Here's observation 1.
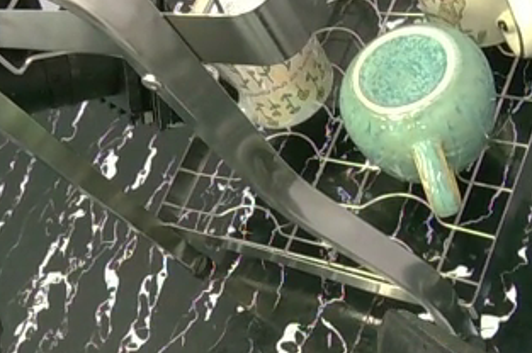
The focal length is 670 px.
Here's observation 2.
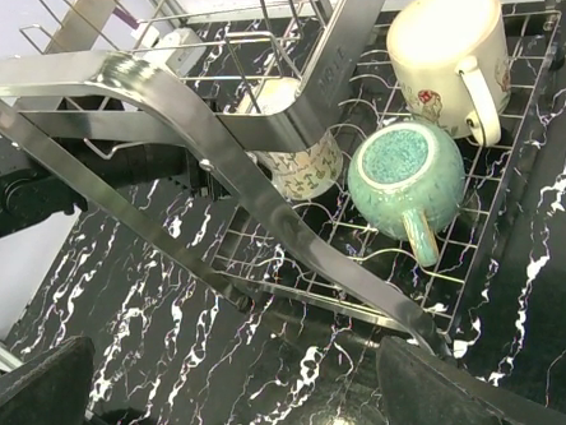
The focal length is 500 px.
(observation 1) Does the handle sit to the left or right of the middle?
Right
